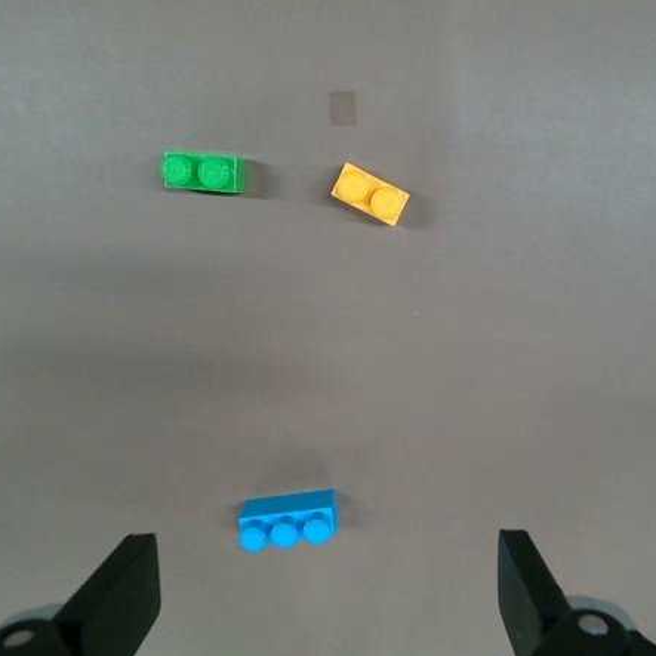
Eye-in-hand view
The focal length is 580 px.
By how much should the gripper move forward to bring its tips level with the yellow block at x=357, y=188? It's 0.342 meters.
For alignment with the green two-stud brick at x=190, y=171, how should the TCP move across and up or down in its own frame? In the end effector's frame, pointing the fingers straight at the green two-stud brick at x=190, y=171 calls for a shift of 0.141 meters left and 0.164 meters up.
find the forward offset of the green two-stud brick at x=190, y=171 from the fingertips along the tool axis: The green two-stud brick at x=190, y=171: 0.338 meters.
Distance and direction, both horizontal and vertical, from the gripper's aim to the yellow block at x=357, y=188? 0.001 meters right and 0.149 meters up to line up with the yellow block at x=357, y=188.
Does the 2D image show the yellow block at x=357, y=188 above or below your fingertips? The yellow block at x=357, y=188 appears above the fingertips in the 2D image.
